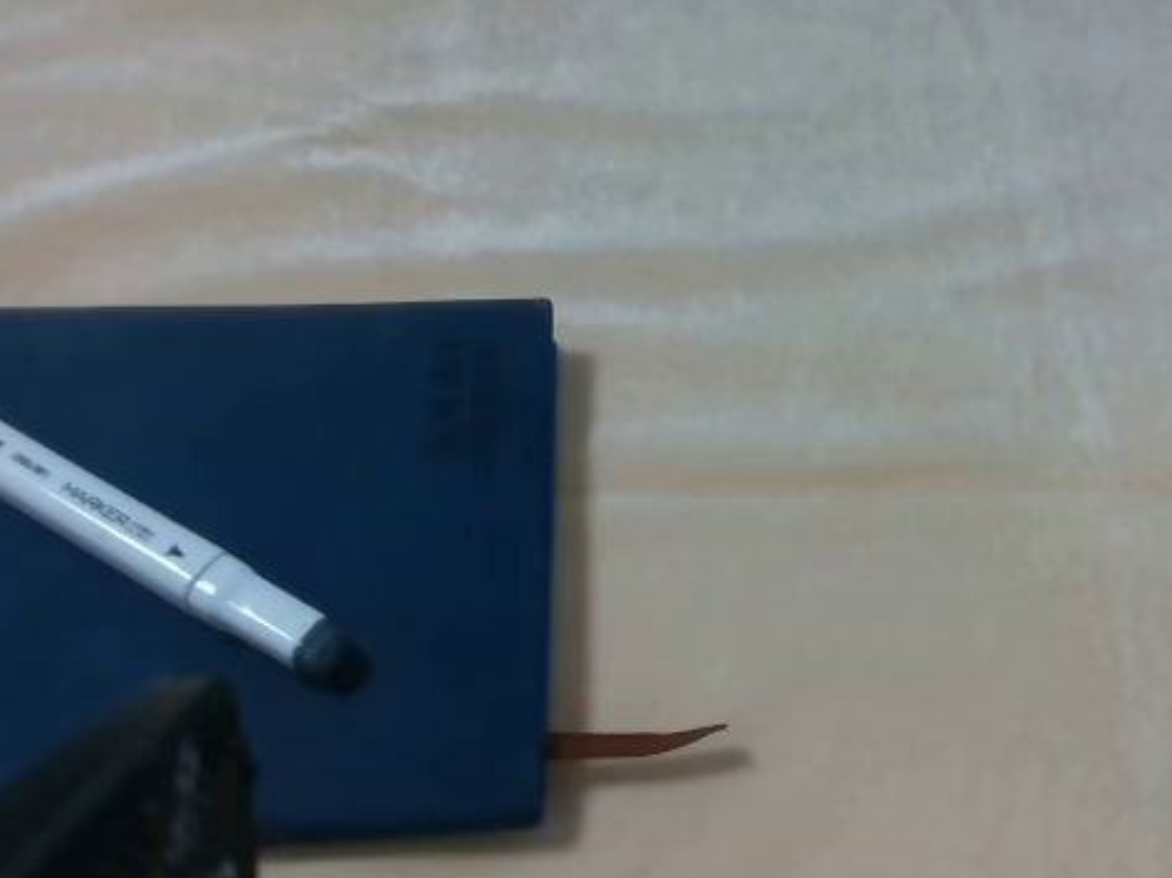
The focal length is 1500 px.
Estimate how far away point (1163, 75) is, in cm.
55.3
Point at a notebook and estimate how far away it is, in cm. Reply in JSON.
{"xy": [362, 451], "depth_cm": 40.8}
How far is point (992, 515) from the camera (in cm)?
42.7
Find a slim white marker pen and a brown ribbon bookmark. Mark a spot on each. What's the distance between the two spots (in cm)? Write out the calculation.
Slim white marker pen: at (154, 550), depth ~ 36.7 cm
Brown ribbon bookmark: at (564, 748), depth ~ 36.8 cm
Gap in the image plane ~ 11.0 cm
Depth gap = 36.8 - 36.7 = 0.1 cm
Straight-line distance = sqrt(gap in the image plane**2 + depth gap**2) = sqrt(11.0**2 + 0.1**2) = 11.0 cm
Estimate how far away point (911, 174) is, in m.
0.513
